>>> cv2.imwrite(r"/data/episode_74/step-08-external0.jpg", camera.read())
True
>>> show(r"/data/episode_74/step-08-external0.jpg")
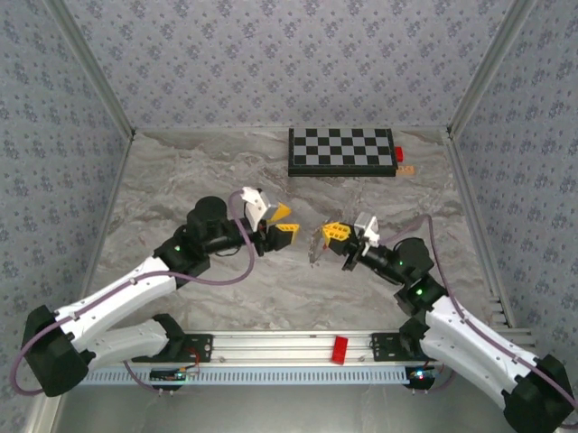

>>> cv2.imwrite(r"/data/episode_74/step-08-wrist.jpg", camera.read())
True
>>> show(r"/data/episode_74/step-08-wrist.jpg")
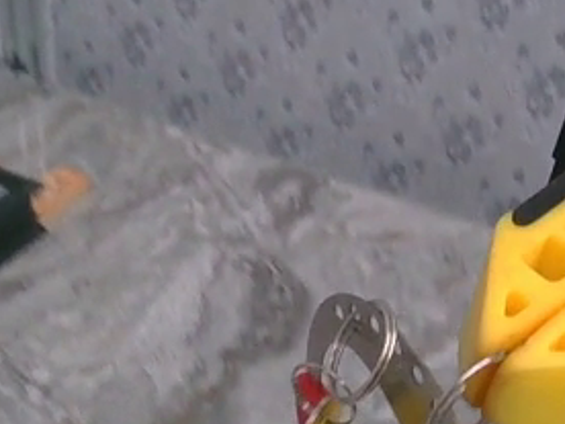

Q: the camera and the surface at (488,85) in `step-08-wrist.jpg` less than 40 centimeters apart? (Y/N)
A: N
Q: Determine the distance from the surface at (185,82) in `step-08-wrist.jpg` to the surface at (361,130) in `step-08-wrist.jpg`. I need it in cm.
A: 19.5
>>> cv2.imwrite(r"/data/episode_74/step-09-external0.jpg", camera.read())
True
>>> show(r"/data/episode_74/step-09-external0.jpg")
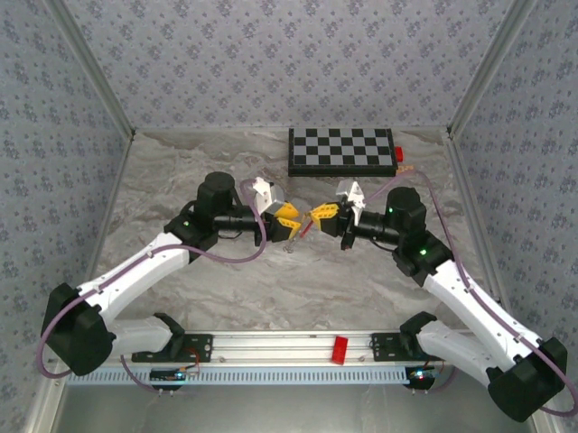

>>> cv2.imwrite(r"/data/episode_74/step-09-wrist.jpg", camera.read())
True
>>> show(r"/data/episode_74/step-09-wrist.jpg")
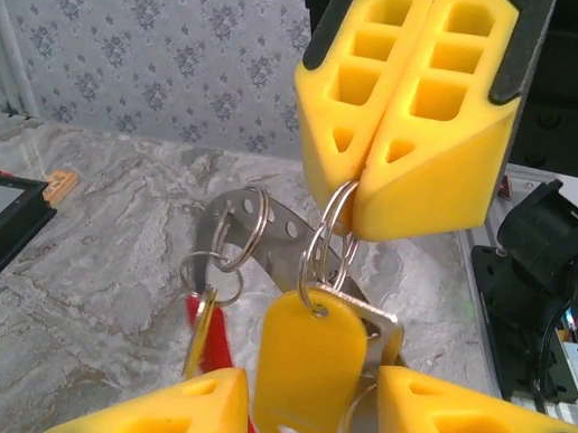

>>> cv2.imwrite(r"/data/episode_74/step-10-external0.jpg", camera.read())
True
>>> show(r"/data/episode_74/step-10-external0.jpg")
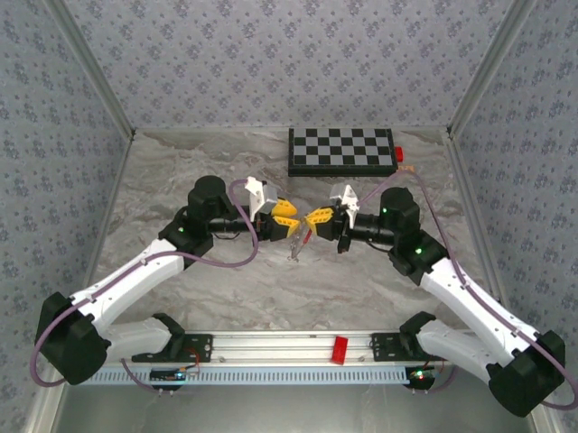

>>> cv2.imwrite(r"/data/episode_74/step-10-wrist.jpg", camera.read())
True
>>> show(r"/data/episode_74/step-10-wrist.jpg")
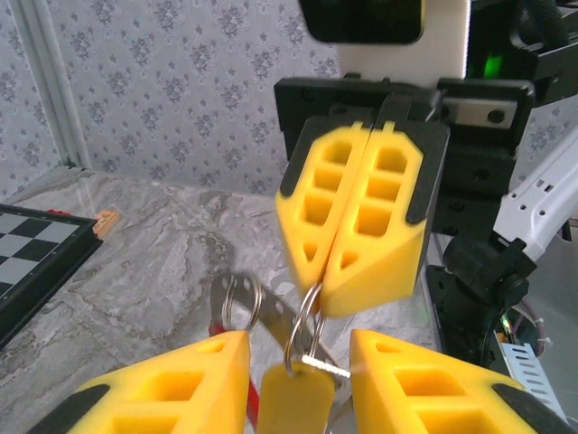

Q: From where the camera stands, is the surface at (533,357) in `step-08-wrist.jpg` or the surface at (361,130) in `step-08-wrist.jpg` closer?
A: surface at (533,357) in `step-08-wrist.jpg`
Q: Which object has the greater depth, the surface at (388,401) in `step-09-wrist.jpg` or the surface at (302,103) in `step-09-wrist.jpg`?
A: surface at (302,103) in `step-09-wrist.jpg`
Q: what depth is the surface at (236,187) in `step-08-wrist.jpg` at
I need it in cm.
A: 68.8
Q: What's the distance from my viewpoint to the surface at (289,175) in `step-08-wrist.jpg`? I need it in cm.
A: 71.3
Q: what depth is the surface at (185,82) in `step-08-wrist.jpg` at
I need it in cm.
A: 84.0
